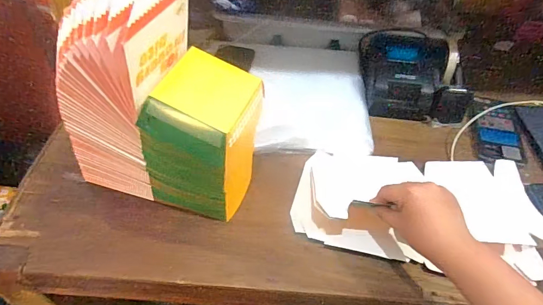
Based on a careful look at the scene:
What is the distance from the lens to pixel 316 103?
658mm

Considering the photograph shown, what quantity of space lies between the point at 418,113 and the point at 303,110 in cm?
21.3

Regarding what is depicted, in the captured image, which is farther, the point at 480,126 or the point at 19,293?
the point at 480,126

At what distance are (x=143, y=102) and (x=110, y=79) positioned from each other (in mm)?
37

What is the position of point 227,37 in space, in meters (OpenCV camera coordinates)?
(-0.087, -0.231, 0.758)

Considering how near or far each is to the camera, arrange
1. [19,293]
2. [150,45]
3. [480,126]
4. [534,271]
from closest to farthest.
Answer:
[150,45] < [534,271] < [19,293] < [480,126]

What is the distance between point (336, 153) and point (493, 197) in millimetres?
240

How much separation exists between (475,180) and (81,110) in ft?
1.817

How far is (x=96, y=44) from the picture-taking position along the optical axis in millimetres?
345

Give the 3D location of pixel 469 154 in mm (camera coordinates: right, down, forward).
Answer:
(333, 4, 611)

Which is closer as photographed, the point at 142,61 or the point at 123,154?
the point at 142,61

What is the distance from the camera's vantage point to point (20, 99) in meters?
1.023

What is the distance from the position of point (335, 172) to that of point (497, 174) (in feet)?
0.825

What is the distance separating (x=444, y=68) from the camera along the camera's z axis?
2.167 ft

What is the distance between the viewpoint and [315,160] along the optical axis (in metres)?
0.585

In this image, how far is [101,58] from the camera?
0.358 metres

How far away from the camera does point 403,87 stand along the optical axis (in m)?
0.665

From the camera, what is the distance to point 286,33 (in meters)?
0.790

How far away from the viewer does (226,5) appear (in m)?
0.665

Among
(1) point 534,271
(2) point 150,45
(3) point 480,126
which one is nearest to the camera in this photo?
(2) point 150,45

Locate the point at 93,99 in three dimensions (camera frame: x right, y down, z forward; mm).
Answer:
(-192, -58, 413)

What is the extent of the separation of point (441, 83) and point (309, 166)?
29.9 cm

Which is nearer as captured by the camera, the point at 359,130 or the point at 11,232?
the point at 11,232
